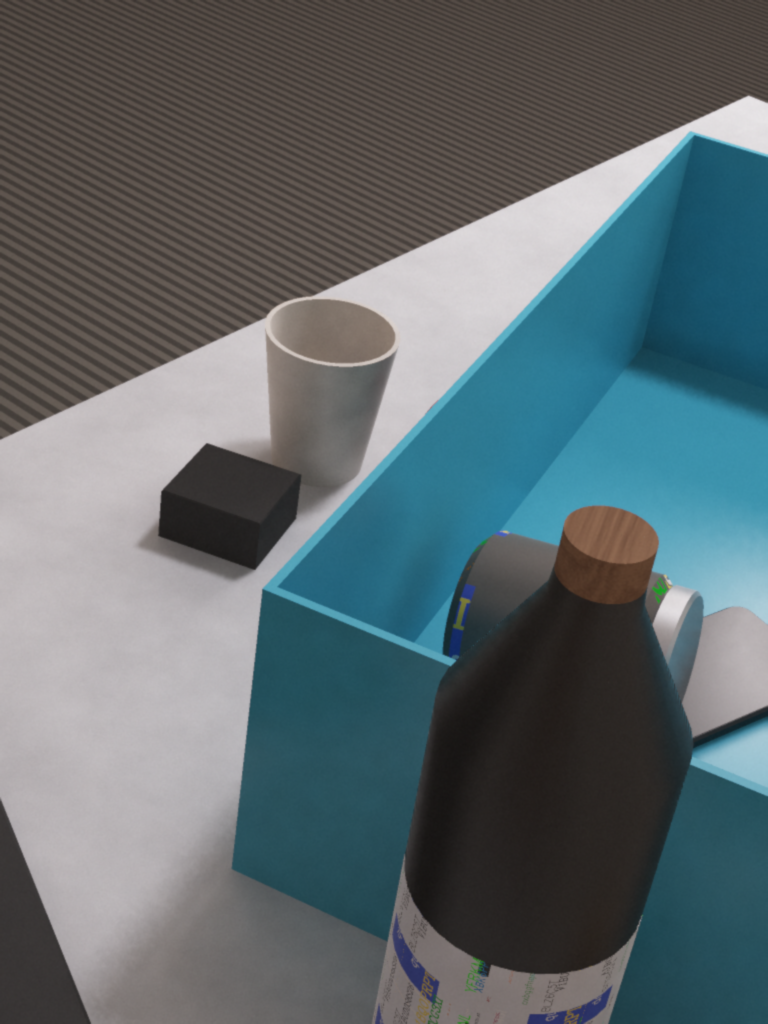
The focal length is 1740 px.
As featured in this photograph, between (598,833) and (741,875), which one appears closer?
(598,833)

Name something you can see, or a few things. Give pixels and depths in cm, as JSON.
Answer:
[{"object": "cup", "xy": [324, 394], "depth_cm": 103.1}]

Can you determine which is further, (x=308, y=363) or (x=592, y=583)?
(x=308, y=363)

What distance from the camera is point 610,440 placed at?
45.79 inches

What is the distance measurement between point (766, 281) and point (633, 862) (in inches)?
27.97

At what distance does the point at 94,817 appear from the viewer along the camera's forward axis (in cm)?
83.6

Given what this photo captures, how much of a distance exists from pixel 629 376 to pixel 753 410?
90 mm

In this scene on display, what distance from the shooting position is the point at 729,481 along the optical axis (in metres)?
1.141

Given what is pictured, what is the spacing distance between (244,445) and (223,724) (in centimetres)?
25.9

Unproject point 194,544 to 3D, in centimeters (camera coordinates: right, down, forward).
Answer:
(-11.0, 1.9, 101.2)

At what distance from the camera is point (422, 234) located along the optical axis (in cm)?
291.3

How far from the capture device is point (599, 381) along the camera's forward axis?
1.177 metres

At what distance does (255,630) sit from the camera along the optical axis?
963 mm

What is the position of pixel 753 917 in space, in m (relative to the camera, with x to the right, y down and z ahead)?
(0.147, 0.161, 0.693)

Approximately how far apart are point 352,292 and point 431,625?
0.385m

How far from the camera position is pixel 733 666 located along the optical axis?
0.973 metres

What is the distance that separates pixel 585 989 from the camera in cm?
60.8

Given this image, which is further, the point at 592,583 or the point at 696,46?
the point at 696,46
